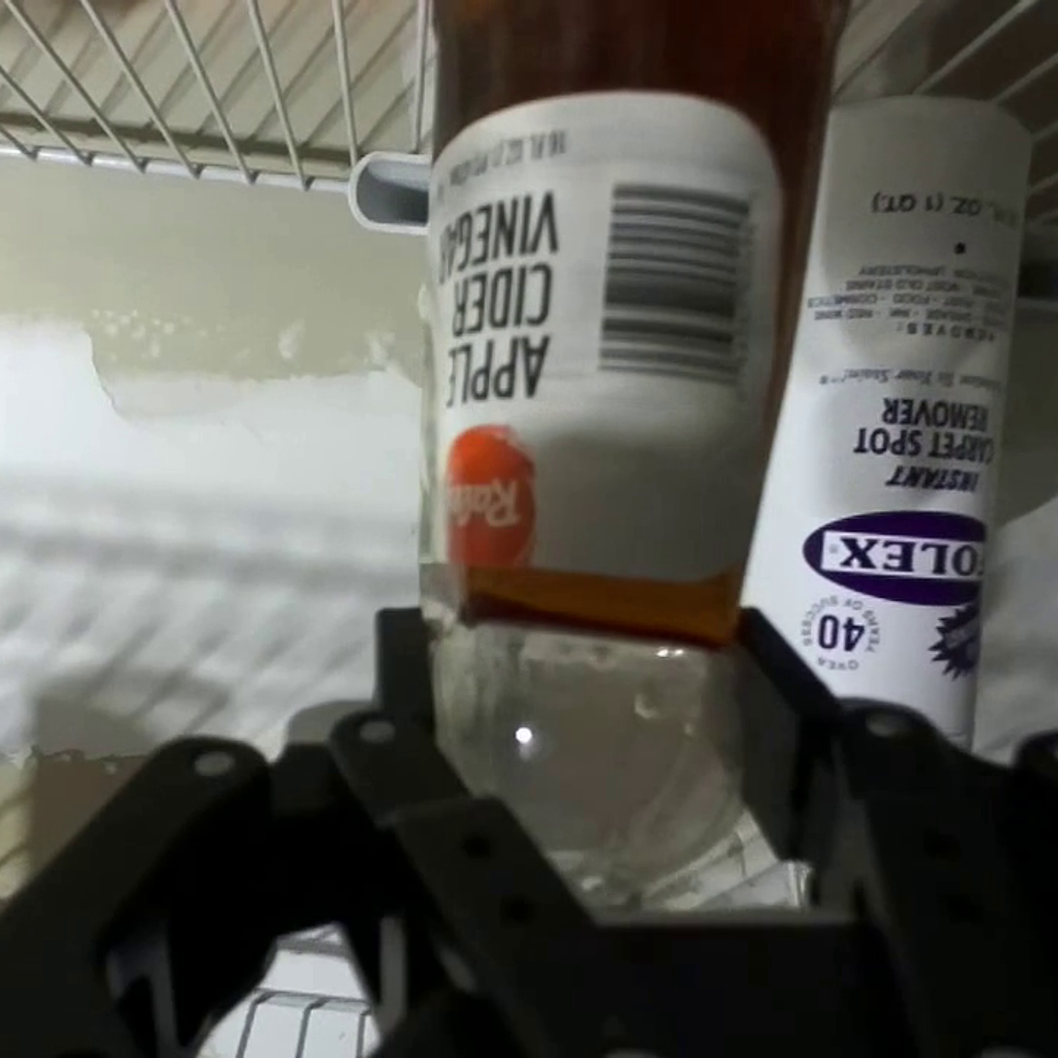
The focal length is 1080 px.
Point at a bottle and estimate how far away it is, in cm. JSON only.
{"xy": [629, 108], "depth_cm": 13.9}
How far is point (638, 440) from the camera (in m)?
0.138
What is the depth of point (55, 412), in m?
0.516
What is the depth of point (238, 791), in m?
0.111
